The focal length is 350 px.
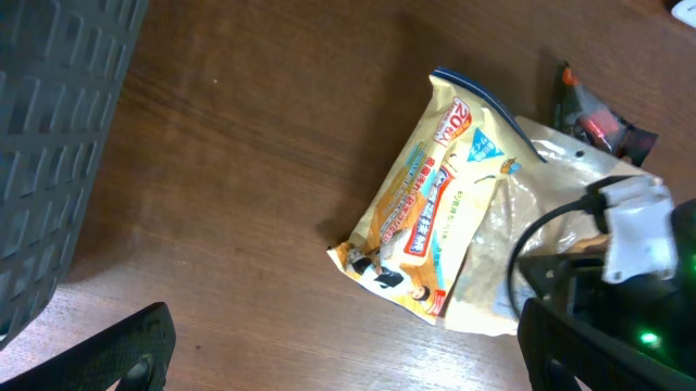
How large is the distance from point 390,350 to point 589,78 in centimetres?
35.1

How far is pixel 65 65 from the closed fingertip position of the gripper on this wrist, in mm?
204

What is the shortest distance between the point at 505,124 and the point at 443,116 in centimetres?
6.0

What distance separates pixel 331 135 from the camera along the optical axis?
327mm

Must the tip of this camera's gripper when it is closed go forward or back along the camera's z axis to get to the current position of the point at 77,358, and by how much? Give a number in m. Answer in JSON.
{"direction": "back", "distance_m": 0.031}

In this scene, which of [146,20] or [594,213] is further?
[146,20]

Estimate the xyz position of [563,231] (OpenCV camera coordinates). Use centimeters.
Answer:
(20.6, 3.5, 33.8)

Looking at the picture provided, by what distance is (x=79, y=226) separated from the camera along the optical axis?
0.29 m

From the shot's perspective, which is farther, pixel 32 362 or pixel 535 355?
pixel 32 362

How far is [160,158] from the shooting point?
306mm

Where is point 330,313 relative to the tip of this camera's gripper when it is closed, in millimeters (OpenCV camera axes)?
(-19, 84, 259)

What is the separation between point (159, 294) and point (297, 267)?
0.13 m

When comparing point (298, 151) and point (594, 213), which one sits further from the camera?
point (298, 151)

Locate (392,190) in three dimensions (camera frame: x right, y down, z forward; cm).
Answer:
(3.7, -0.5, 31.0)

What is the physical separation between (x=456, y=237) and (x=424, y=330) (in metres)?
0.11

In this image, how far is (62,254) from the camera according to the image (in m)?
0.27

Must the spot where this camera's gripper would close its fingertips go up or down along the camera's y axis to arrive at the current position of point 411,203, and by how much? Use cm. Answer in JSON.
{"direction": "up", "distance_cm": 2.7}

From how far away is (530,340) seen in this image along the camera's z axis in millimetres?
91

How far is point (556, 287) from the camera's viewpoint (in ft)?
0.91

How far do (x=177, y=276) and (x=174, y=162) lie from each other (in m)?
0.10

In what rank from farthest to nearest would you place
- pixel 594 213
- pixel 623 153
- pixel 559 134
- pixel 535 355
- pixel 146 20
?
pixel 623 153, pixel 559 134, pixel 146 20, pixel 594 213, pixel 535 355

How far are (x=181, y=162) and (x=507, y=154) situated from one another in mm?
288

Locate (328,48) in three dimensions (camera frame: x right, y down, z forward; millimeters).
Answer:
(-18, -132, 315)

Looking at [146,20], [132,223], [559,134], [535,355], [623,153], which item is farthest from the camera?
[623,153]

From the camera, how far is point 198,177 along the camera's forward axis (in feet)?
1.03

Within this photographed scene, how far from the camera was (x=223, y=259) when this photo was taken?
328 mm

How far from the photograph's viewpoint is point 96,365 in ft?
0.22
